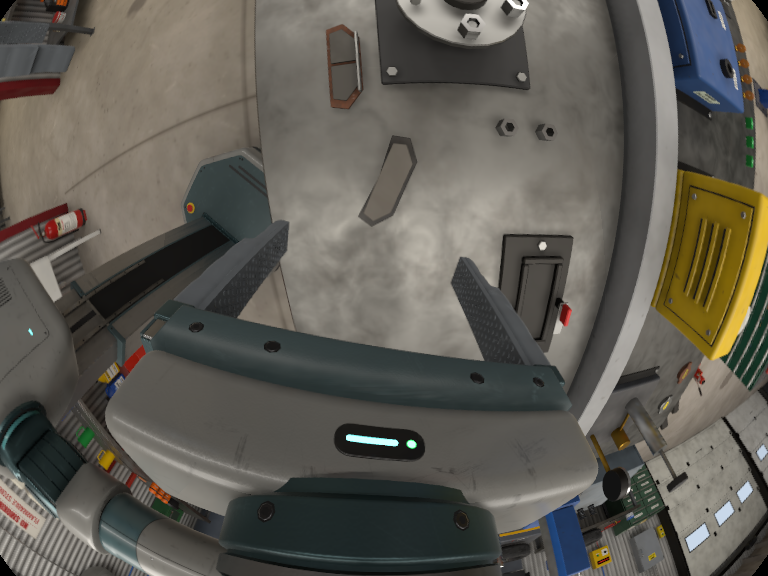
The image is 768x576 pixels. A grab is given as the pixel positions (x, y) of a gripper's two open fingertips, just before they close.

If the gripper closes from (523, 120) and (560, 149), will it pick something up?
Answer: Yes

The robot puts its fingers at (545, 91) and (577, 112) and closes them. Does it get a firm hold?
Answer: No

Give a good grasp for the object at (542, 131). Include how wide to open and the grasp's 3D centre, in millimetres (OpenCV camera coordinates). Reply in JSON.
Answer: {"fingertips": [[540, 117], [546, 147]], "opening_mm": 44, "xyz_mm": [218, -213, 302]}

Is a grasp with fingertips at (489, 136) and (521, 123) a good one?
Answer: Yes

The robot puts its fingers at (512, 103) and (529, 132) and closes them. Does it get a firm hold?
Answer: No

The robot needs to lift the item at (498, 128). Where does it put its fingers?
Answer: [[498, 112], [509, 143]]

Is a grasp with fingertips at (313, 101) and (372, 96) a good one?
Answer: No

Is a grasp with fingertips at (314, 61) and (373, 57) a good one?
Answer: Yes

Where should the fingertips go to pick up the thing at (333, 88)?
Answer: [[316, 69], [373, 59]]

